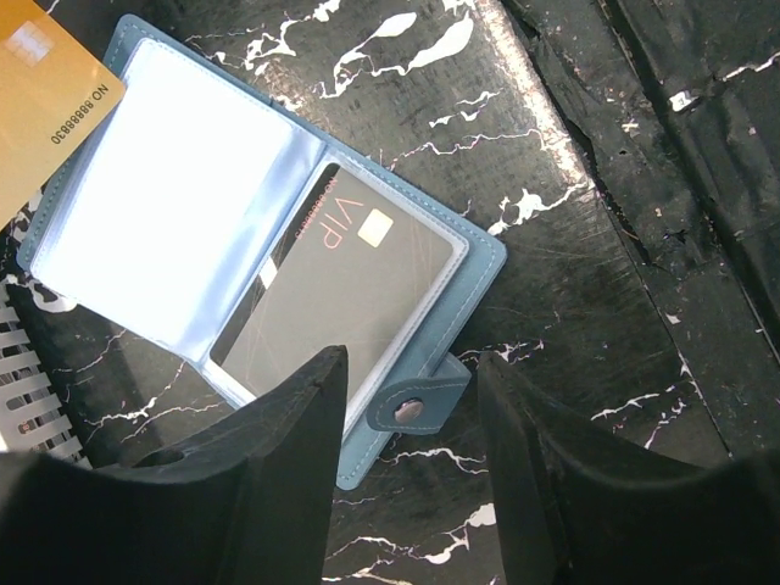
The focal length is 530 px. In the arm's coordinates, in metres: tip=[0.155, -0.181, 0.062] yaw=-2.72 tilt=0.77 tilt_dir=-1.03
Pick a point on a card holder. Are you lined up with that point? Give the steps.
Card holder: pixel (425, 377)
Spot straight below the gripper: (421, 339)
Error right in the picture ≈ 0.001 m
Error up in the picture ≈ -0.014 m
Picture right, in the arm's axes = (cos(yaw), sin(yaw)) = (cos(-2.72), sin(-2.72)) = (-0.912, -0.409)
Picture up, in the arm's axes = (-sin(yaw), cos(yaw)) = (0.409, -0.912)
Move = error right × picture right + error up × picture up = 0.001 × (-0.912, -0.409) + (-0.014) × (0.409, -0.912) = (-0.007, 0.012) m
Target = tip + move = (0.155, -0.181) + (-0.007, 0.012) = (0.148, -0.169) m
Distance to move = √((-0.007)² + 0.012²) = 0.014 m
Lined up (within 0.02 m)? 0.014 < 0.02, so yes
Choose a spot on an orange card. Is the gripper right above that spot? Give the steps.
Orange card: pixel (12, 90)
Spot straight below the gripper: (421, 339)
Error right in the picture ≈ -0.123 m
Error up in the picture ≈ 0.078 m
Picture right, in the arm's axes = (cos(yaw), sin(yaw)) = (cos(-2.72), sin(-2.72)) = (-0.912, -0.409)
Picture up, in the arm's axes = (-sin(yaw), cos(yaw)) = (0.409, -0.912)
Move = error right × picture right + error up × picture up = -0.123 × (-0.912, -0.409) + 0.078 × (0.409, -0.912) = (0.144, -0.021) m
Target = tip + move = (0.155, -0.181) + (0.144, -0.021) = (0.299, -0.202) m
Distance to move = √(0.144² + (-0.021)²) = 0.146 m
Lined up (within 0.02 m)? 0.146 ≥ 0.02, so no
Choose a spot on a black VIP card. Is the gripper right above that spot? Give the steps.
Black VIP card: pixel (357, 262)
Spot straight below the gripper: (421, 339)
Error right in the picture ≈ -0.023 m
Error up in the picture ≈ 0.025 m
Picture right, in the arm's axes = (cos(yaw), sin(yaw)) = (cos(-2.72), sin(-2.72)) = (-0.912, -0.409)
Picture up, in the arm's axes = (-sin(yaw), cos(yaw)) = (0.409, -0.912)
Move = error right × picture right + error up × picture up = -0.023 × (-0.912, -0.409) + 0.025 × (0.409, -0.912) = (0.031, -0.013) m
Target = tip + move = (0.155, -0.181) + (0.031, -0.013) = (0.186, -0.194) m
Distance to move = √(0.031² + (-0.013)²) = 0.034 m
Lined up (within 0.02 m)? 0.034 ≥ 0.02, so no
